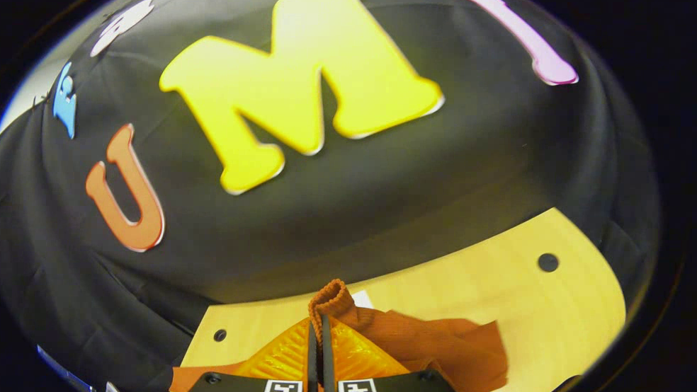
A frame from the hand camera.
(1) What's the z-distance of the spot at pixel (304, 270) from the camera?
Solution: About 45.7 centimeters.
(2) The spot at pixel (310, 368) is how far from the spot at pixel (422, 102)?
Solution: About 34.0 centimeters.
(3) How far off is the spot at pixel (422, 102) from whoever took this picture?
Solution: About 28.5 centimeters.
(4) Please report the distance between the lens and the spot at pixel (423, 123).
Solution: About 29.9 centimeters.
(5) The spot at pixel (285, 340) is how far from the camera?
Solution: About 9.2 centimeters.
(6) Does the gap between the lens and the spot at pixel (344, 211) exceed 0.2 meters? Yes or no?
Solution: Yes.
